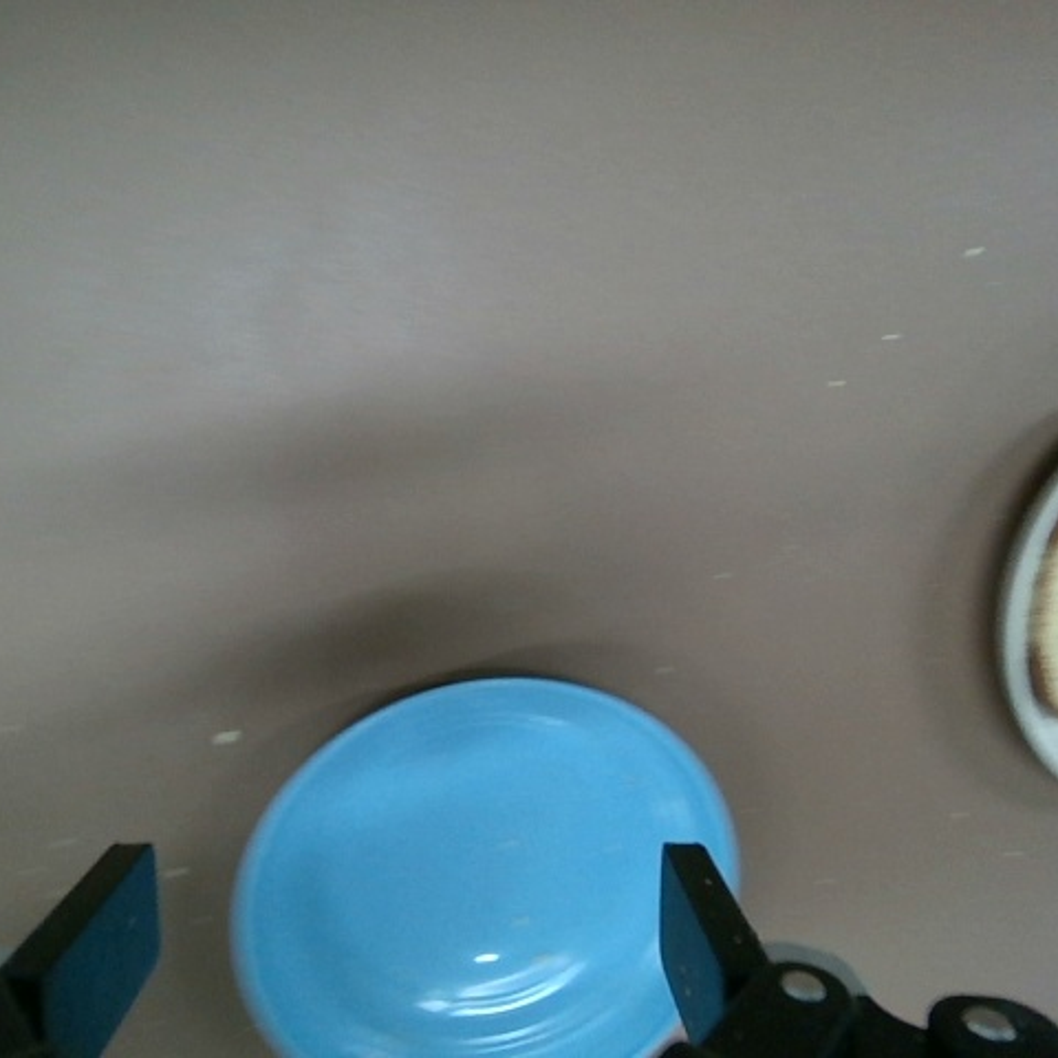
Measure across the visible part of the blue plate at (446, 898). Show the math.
Actual span ≈ 20.7 cm
Edge pixels: (241, 868), (737, 868)
Span in the image = 737 − 241 = 496 px
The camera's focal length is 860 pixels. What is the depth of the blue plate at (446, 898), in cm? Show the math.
Distance = focal length × actual span / span in the image = 860 × 20.7 / 496 = 35.9 cm
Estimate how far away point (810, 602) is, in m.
0.362
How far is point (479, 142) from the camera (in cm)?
30.6
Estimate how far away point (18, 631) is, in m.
0.313
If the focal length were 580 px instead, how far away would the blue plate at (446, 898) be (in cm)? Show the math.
Distance = focal length × actual span / span in the image = 580 × 20.7 / 496 = 24.2 cm
